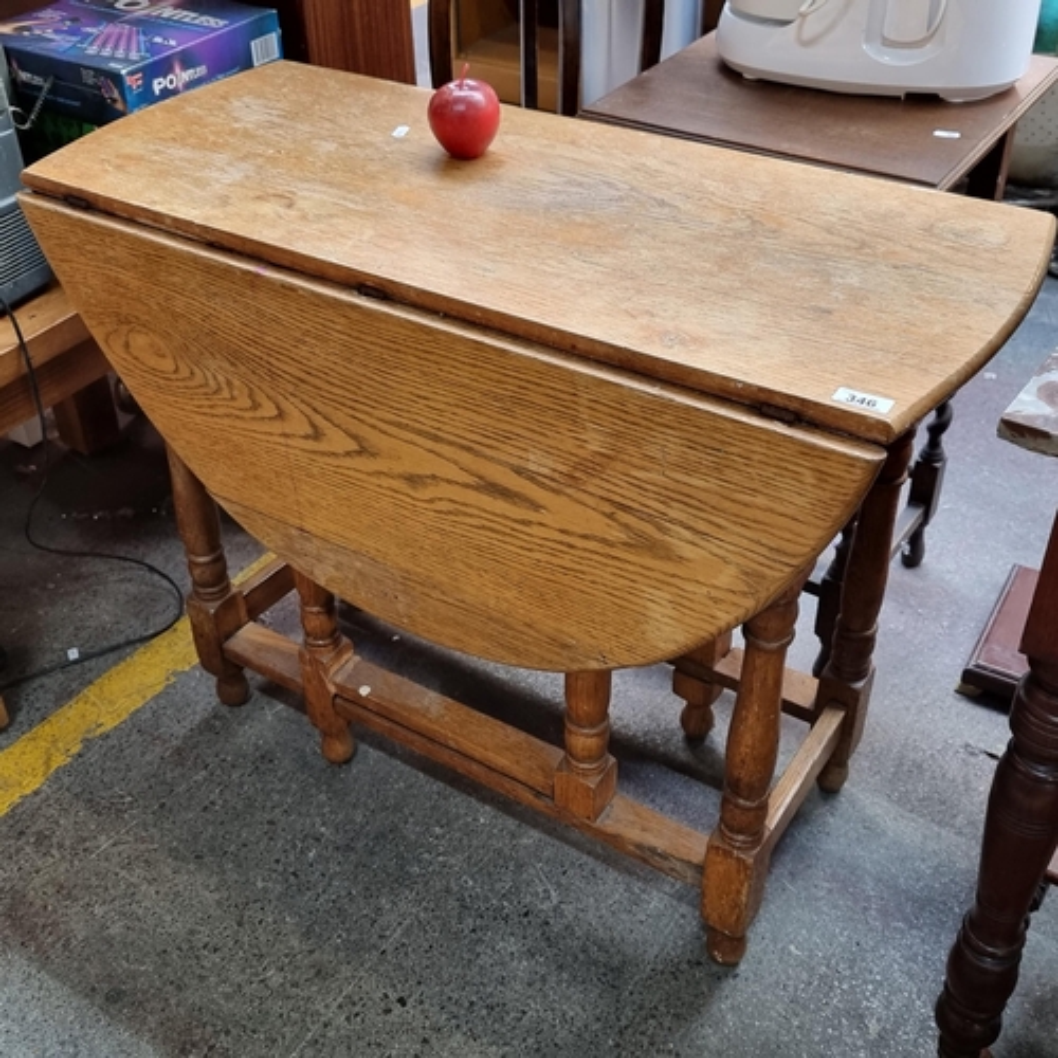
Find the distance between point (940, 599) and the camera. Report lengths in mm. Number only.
2528
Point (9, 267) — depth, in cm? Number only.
218.4
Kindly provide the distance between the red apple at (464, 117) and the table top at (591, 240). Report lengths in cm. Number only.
22.5
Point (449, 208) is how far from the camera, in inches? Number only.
72.2
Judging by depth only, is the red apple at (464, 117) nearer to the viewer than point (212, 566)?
yes
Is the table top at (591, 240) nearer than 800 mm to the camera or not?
no
